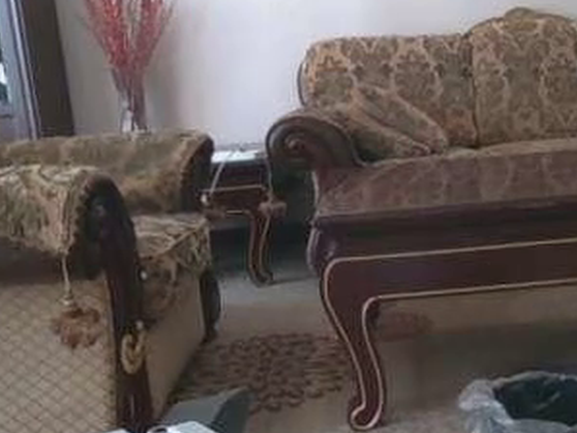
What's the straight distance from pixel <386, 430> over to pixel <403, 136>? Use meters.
1.442 m.
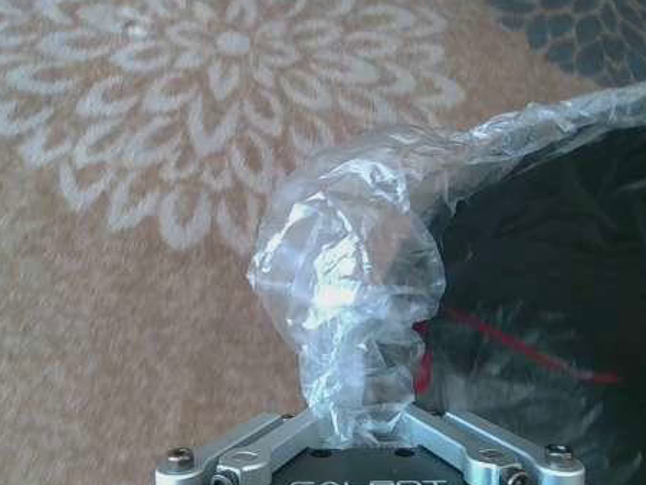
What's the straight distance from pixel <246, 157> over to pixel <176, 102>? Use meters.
0.081 m.
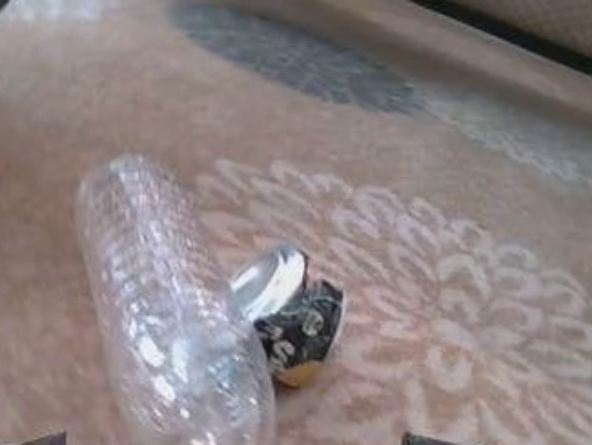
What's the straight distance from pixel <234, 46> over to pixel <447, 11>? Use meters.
1.207 m.
